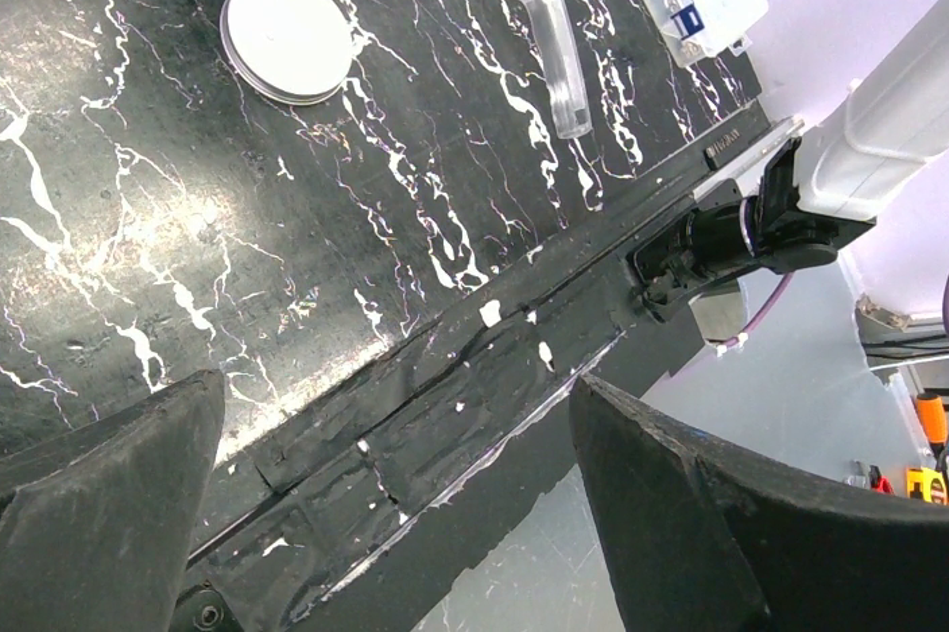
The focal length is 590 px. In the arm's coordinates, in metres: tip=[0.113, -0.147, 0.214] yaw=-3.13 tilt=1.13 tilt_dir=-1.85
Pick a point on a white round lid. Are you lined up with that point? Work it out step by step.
White round lid: pixel (285, 24)
Spot straight below the gripper: (208, 400)
Offset right in the picture ~ 0.029 m
Offset up in the picture ~ 0.232 m
Picture right, in the arm's axes = (cos(yaw), sin(yaw)) = (cos(-3.13), sin(-3.13)) = (-1.000, -0.012)
Picture up, in the arm's axes = (-sin(yaw), cos(yaw)) = (0.012, -1.000)
Move = offset right * picture right + offset up * picture up = 0.029 * (-1.000, -0.012) + 0.232 * (0.012, -1.000) = (-0.026, -0.232) m
Target = tip + move = (0.113, -0.147) + (-0.026, -0.232) = (0.087, -0.379) m
Length of the move = sqrt((-0.026)**2 + (-0.232)**2) = 0.233 m
Lined up (within 0.02 m)? 0.233 >= 0.02, so no
